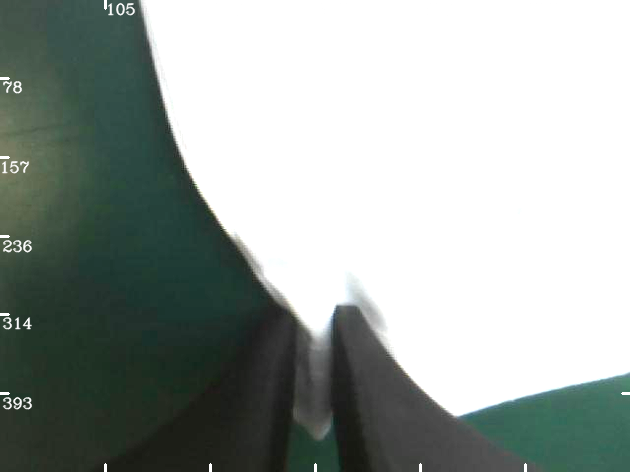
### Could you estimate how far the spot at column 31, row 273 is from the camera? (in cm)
10.0cm

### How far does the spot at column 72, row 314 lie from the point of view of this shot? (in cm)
10.4cm

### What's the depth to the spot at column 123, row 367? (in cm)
11.0cm

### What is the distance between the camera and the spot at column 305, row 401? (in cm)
11.6cm

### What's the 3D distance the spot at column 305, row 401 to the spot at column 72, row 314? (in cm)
5.6cm

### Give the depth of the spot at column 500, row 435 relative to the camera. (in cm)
13.7cm

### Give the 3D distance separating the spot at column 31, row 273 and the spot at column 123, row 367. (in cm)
2.9cm

